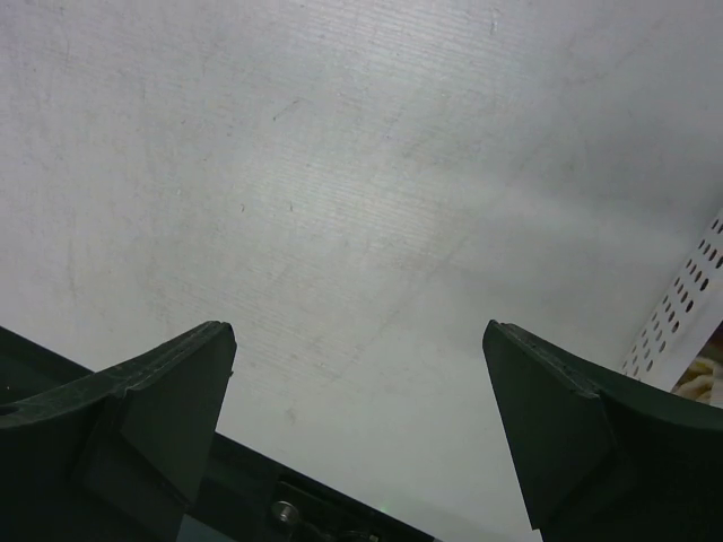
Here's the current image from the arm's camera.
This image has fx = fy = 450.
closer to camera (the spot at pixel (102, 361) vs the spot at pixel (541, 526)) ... the spot at pixel (541, 526)
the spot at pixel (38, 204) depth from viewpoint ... 14.9 inches
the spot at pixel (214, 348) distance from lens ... 5.3 inches
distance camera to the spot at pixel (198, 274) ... 13.8 inches
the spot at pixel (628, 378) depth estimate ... 3.6 inches
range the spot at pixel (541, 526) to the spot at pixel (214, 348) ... 3.9 inches
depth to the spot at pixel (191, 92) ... 11.7 inches
